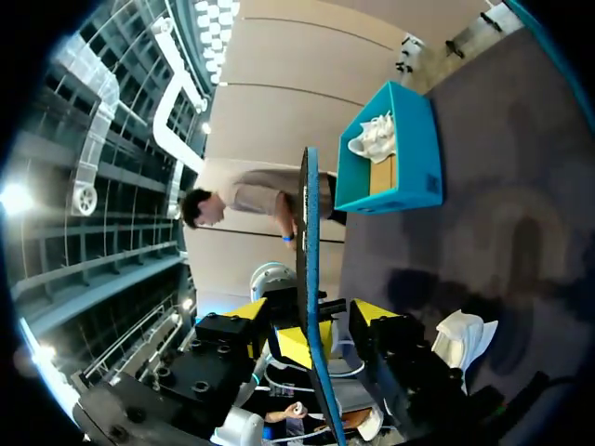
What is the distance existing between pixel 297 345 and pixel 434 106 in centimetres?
58.5

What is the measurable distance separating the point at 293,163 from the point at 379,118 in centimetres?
147.3

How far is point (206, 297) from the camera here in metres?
1.797

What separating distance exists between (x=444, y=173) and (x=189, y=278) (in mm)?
6891

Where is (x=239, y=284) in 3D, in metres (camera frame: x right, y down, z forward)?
(-0.689, 0.546, 1.762)

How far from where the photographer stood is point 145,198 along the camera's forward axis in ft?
12.650

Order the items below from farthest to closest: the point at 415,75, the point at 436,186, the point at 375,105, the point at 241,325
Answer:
the point at 415,75 → the point at 375,105 → the point at 436,186 → the point at 241,325

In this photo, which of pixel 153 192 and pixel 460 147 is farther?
pixel 153 192

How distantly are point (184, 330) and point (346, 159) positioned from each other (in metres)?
6.888

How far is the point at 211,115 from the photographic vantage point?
1.504 metres

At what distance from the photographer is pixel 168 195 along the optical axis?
449.1cm

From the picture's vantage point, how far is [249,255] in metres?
1.619

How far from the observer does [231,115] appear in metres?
1.553

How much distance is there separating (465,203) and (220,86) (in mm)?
2090

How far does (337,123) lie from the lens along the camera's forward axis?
1734 millimetres

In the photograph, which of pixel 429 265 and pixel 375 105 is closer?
pixel 429 265

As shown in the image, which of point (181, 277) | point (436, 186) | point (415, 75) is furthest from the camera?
point (181, 277)

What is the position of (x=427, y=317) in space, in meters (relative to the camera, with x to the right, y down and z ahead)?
(0.274, 0.208, 0.366)

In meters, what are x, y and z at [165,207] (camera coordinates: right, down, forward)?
(-4.243, -0.613, 4.554)

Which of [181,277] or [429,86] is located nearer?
[429,86]

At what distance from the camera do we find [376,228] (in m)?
0.657

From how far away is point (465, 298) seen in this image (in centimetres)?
27.4

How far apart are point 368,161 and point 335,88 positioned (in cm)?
140.3
